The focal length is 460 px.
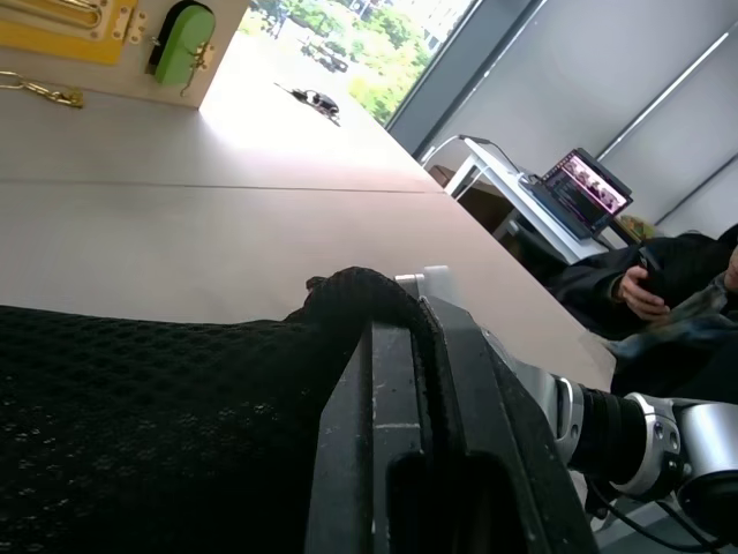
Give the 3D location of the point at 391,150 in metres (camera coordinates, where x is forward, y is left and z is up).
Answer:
(0.714, -0.033, 0.205)

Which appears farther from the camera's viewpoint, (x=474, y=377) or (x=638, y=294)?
(x=638, y=294)

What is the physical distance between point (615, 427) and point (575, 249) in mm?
1069

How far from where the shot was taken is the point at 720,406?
0.921 feet

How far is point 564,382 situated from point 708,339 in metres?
0.834

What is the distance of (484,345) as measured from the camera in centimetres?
7.6

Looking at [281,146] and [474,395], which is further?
[281,146]

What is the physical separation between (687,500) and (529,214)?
3.702ft

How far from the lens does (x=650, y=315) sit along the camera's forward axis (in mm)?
925

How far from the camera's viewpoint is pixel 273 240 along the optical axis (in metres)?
0.348

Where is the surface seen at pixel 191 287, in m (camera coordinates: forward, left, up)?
(0.262, 0.102, -0.004)

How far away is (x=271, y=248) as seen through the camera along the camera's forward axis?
1.110 ft

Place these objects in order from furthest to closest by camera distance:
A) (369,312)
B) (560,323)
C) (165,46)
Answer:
(560,323) > (165,46) > (369,312)

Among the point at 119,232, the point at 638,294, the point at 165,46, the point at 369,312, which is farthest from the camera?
the point at 638,294

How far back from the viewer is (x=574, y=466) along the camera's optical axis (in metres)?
0.282

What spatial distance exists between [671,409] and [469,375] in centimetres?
29.0

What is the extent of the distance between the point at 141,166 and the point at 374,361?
0.987ft

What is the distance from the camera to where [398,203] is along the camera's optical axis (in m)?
0.572

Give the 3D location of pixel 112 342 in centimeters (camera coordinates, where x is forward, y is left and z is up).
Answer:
(11.7, 6.6, -1.6)

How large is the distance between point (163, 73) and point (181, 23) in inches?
1.61

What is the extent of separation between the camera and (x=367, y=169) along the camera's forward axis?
23.25 inches

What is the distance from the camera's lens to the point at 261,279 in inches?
12.05

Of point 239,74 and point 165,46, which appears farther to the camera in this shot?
point 239,74
